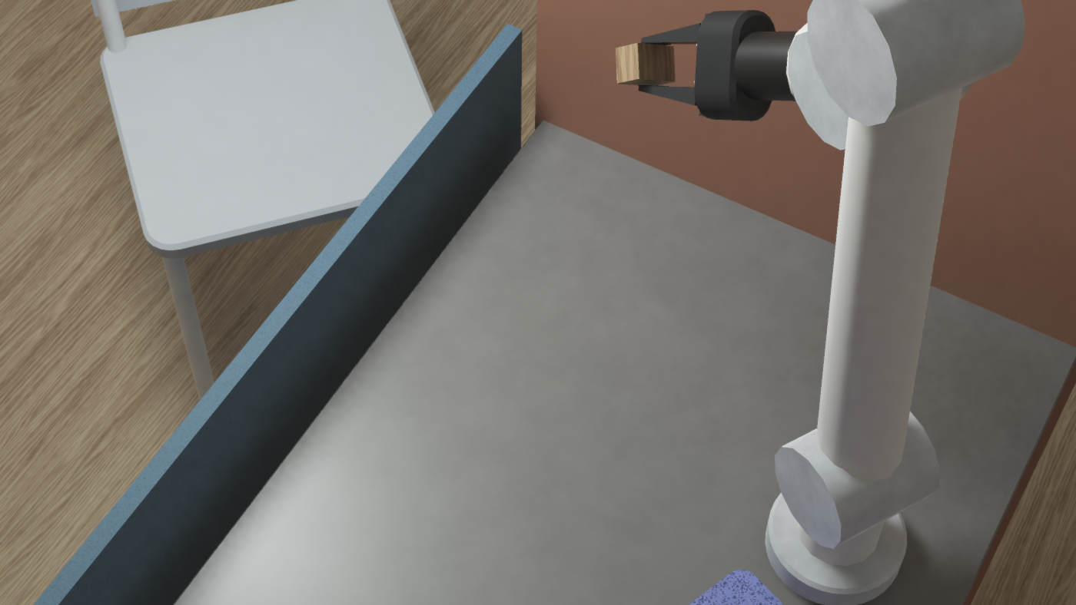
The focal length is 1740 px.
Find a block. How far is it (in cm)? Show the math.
Position in the image: (645, 64)
Endpoints: (616, 64), (674, 64)
Apparent size = 674 − 616 = 58 px
Actual size ≈ 5.7 cm
Depth = focal length × actual size ÷ apparent size = 1740 × 5.7 ÷ 58 = 171.0 cm
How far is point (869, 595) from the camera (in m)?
1.724
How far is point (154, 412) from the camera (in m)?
2.726
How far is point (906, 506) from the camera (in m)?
1.639
